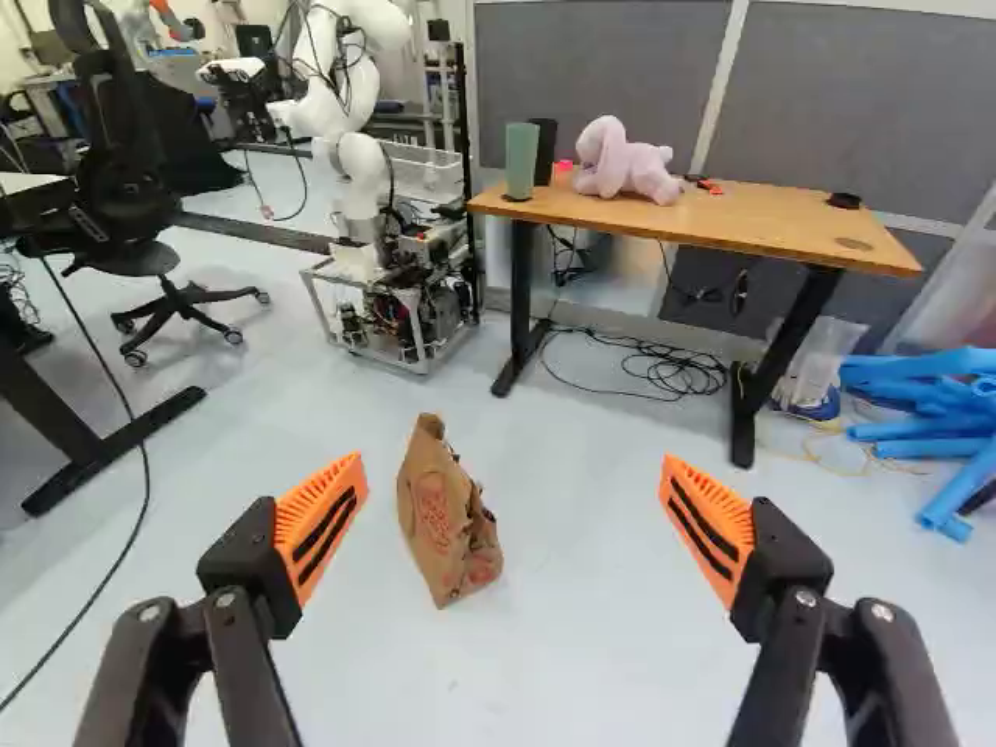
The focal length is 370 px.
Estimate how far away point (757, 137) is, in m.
1.134
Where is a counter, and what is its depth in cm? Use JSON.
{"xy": [764, 235], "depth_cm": 86.4}
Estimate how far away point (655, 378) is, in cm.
154.2
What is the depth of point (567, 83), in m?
1.223
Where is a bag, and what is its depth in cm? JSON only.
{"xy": [447, 522], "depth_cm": 87.2}
